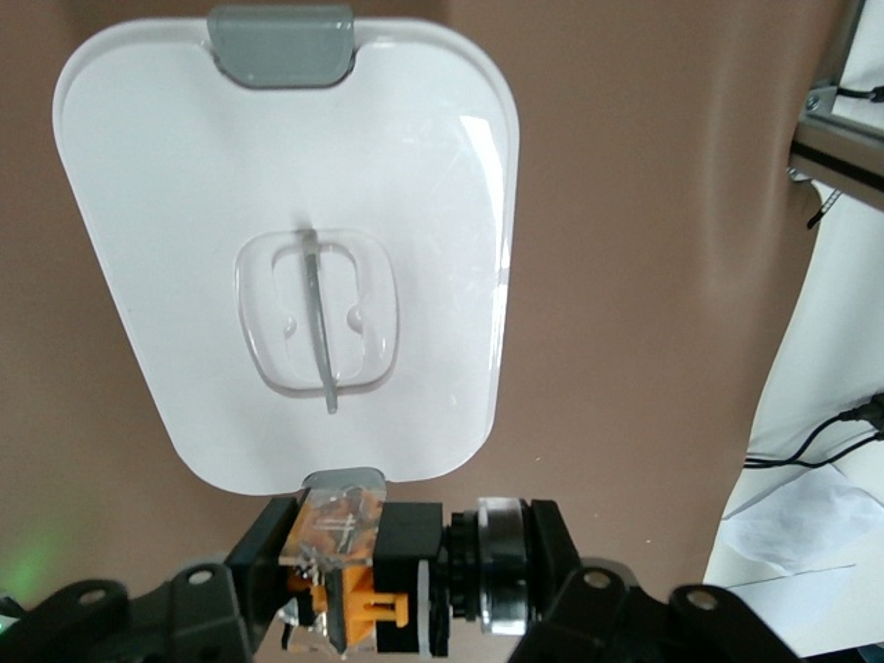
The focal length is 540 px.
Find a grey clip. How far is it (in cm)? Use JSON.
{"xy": [268, 47], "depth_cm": 24.3}
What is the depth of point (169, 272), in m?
0.303
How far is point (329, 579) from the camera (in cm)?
12.7
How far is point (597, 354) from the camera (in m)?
0.587
